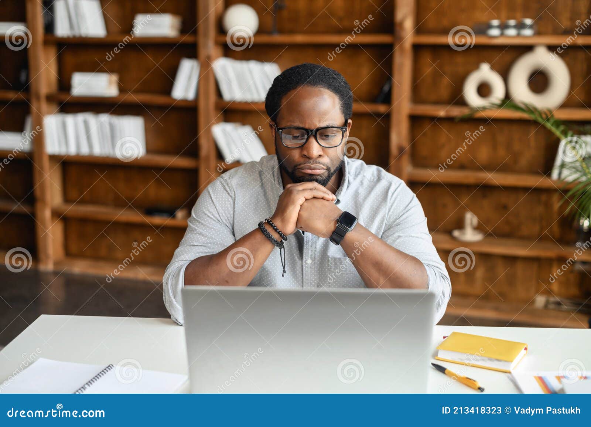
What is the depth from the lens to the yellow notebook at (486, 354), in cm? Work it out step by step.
Edges: (438, 344), (522, 359)
Actual size parallel to the image plane: about 18.7 cm
Size in pixels = sqrt((522 - 438)^2 + (359 - 344)^2) = 85 px
Focal length: about 580 px
Depth = focal length * actual size / size in pixels = 580 * 18.7 / 85 = 127.6 cm
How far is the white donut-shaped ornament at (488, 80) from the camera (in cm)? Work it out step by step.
Edges: (483, 62), (483, 107)
Actual size parallel to the image plane: about 23.7 cm
Size in pixels = 107 - 62 = 45 px
Depth = focal length * actual size / size in pixels = 580 * 23.7 / 45 = 305.5 cm
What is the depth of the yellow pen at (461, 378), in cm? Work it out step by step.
Edges: (431, 363), (484, 390)
Actual size parallel to the image plane: about 12.0 cm
Size in pixels = sqrt((484 - 431)^2 + (390 - 363)^2) = 59 px
Depth = focal length * actual size / size in pixels = 580 * 12.0 / 59 = 118.0 cm
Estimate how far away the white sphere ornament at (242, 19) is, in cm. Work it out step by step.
Edges: (222, 19), (259, 19)
Actual size parallel to the image plane: about 21.0 cm
Size in pixels = 259 - 222 = 37 px
Depth = focal length * actual size / size in pixels = 580 * 21.0 / 37 = 329.2 cm
